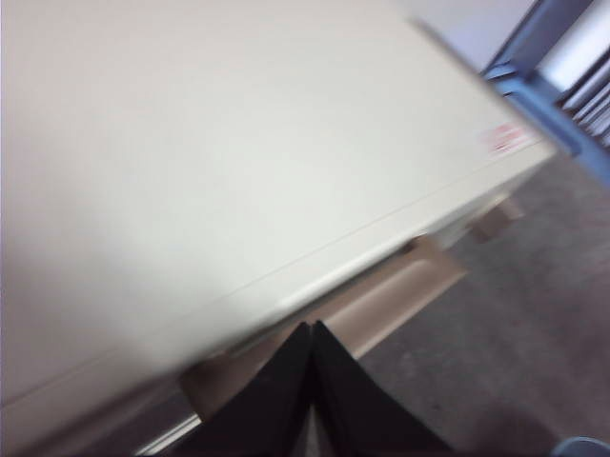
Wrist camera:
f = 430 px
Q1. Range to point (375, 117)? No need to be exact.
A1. 23 centimeters.

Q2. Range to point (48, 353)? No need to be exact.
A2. 11 centimeters.

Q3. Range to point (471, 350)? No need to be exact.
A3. 44 centimeters.

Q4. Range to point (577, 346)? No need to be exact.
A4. 50 centimeters.

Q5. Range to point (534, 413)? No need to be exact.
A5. 42 centimeters.

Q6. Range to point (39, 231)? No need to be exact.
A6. 13 centimeters.

